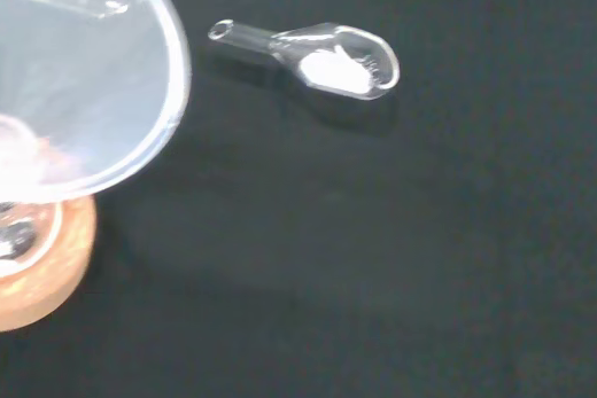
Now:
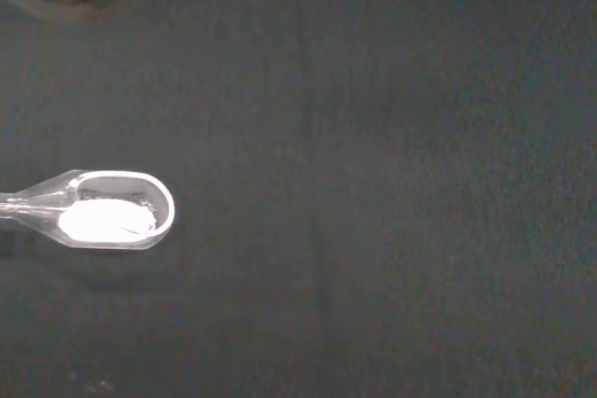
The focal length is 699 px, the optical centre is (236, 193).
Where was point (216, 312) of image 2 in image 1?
[418, 162]
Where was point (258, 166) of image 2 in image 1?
[453, 56]
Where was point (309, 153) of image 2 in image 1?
[494, 54]
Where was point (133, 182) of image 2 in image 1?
[366, 43]
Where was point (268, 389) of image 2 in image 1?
[456, 227]
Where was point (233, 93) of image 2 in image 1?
out of view
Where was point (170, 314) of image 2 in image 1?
[383, 156]
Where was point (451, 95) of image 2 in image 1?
out of view
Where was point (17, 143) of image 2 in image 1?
out of view
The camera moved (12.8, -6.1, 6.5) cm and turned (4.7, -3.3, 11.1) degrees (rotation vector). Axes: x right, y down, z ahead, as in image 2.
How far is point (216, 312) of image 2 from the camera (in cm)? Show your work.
Same point in image 1: (418, 162)
Lens distortion: small
Without the rotation = (418, 162) rotated by (-4.7, 3.3, -11.1) degrees = (457, 180)
Shift in x = 457 - 216 = 241 px
Pixels from centre = 457 - 236 = 221 px
Depth = (focal length * move right - pixels from centre * move ahead) / shift = (699 * 12.8 - 221 * 6.5) / 241 = (8947.2 - 1436.5) / 241 = 7510.7 / 241 = 31.2 cm
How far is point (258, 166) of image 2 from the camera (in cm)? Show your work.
Same point in image 1: (453, 56)
Lens distortion: small
Without the rotation = (453, 56) rotated by (-4.7, 3.3, -11.1) degrees = (469, 69)
Shift in x = 469 - 258 = 211 px
Pixels from centre = 469 - 236 = 233 px
Depth = (focal length * move right - pixels from centre * move ahead) / shift = (699 * 12.8 - 233 * 6.5) / 211 = (8947.2 - 1514.5) / 211 = 7432.7 / 211 = 35.2 cm
